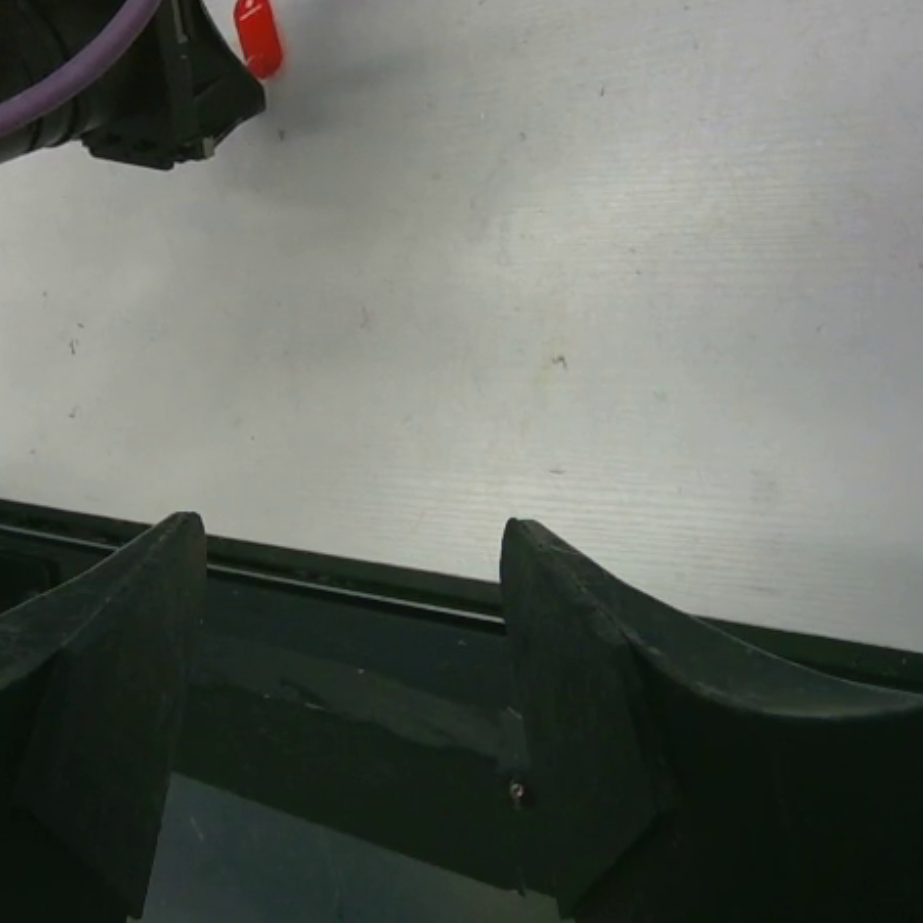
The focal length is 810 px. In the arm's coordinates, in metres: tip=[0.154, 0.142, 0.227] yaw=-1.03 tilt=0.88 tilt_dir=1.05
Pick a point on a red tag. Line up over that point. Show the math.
Red tag: pixel (254, 17)
Going straight down, the gripper lands at: (628, 416)
Offset right in the image: about -0.183 m
Offset up in the image: about 0.189 m
Image right, in the arm's axes = (cos(yaw), sin(yaw)) = (cos(-1.03), sin(-1.03)) = (0.515, -0.857)
Image up, in the arm's axes = (-sin(yaw), cos(yaw)) = (0.857, 0.515)
Move = offset right * image right + offset up * image up = -0.183 * (0.515, -0.857) + 0.189 * (0.857, 0.515) = (0.068, 0.254) m
Goal = tip + move = (0.154, 0.142) + (0.068, 0.254) = (0.222, 0.396) m
Distance to move = sqrt(0.068^2 + 0.254^2) = 0.263 m
Lined up already (within 0.02 m)? 0.263 >= 0.02, so no
